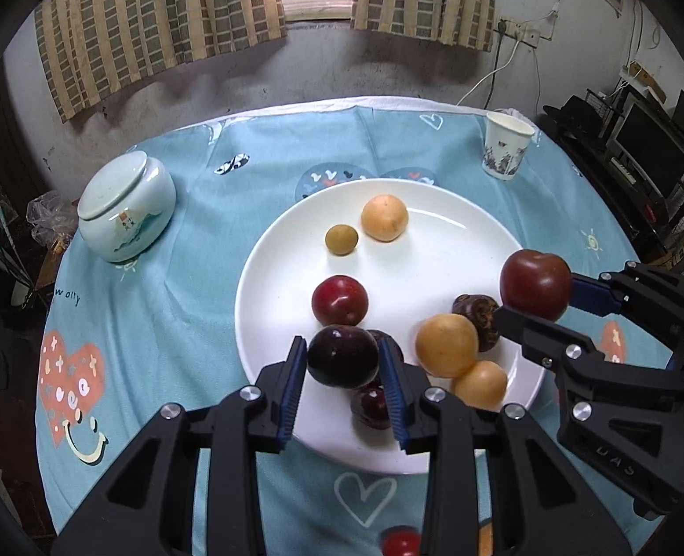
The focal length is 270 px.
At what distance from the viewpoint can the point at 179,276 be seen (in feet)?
0.756

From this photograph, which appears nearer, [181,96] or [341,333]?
[341,333]

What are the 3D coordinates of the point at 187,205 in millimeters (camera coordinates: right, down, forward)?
(-186, -86, 278)

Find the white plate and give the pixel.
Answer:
(429,258)

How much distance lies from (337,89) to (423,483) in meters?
1.011

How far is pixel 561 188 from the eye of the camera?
1.003 ft

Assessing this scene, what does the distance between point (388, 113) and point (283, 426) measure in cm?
45.4

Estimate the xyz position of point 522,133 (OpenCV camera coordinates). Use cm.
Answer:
(22.8, -18.1, 24.7)

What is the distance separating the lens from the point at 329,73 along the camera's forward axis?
70.9cm

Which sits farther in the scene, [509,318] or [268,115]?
[268,115]

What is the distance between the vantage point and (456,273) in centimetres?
23.2

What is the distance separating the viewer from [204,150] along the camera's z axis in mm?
340

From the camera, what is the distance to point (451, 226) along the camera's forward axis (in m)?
0.249

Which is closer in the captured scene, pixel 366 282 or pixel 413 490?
pixel 413 490

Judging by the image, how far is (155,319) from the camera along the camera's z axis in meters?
0.205

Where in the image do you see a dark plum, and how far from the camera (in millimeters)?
(342, 356), 117 millimeters

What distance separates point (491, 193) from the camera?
0.970ft

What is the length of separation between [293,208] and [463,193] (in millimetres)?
203

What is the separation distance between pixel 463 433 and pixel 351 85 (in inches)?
39.09
